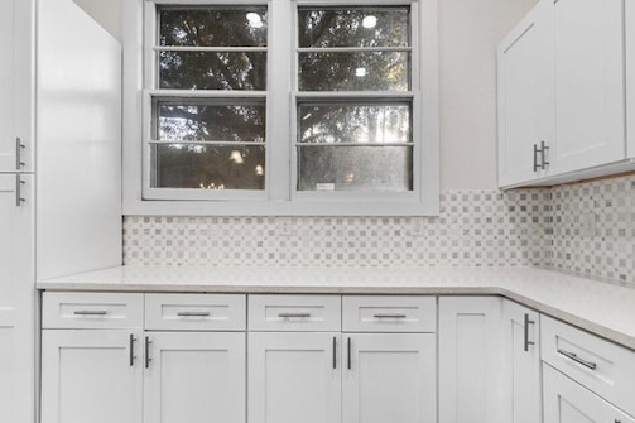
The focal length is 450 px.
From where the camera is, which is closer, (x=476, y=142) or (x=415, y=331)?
(x=415, y=331)

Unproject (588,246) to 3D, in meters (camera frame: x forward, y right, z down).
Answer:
(2.19, 1.34, 0.18)

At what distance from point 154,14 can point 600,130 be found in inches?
97.7

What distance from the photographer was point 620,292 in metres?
1.68

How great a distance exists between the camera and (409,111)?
2.69 metres

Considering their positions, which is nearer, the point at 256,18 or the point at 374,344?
the point at 374,344

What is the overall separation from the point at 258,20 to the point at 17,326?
6.72 ft

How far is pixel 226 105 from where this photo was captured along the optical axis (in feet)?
9.05

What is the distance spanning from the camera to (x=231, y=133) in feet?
8.99

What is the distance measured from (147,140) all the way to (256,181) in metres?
0.68

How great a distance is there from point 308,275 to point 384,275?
0.38 metres

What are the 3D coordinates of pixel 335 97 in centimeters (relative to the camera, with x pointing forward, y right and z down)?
(269, 11, -67)

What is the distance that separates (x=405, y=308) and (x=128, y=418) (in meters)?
1.26

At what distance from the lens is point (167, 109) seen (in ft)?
9.08

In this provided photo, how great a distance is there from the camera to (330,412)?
1870mm

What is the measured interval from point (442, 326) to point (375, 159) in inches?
45.6

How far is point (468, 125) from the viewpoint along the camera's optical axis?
103 inches

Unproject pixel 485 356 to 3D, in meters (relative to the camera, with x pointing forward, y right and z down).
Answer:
(1.86, 0.70, 0.61)

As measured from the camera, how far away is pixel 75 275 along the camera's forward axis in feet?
6.95

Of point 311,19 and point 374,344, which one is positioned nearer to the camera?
point 374,344

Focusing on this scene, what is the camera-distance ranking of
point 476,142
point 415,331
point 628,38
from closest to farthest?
point 628,38, point 415,331, point 476,142

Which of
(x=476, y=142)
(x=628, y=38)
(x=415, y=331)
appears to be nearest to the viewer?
(x=628, y=38)

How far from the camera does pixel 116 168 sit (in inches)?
102
